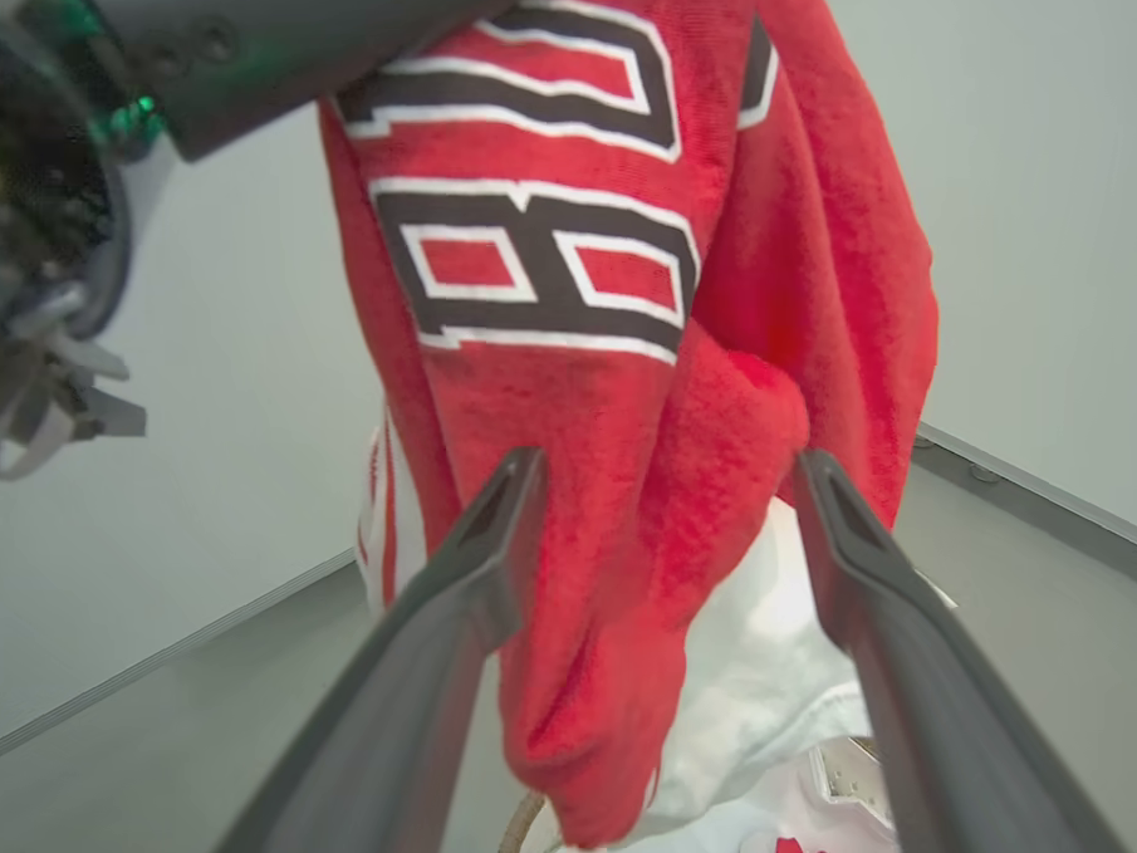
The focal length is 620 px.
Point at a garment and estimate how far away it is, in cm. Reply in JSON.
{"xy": [638, 260], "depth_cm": 10.5}
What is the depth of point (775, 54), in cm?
11.8
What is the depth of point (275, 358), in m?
0.491
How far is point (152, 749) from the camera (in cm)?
53.8
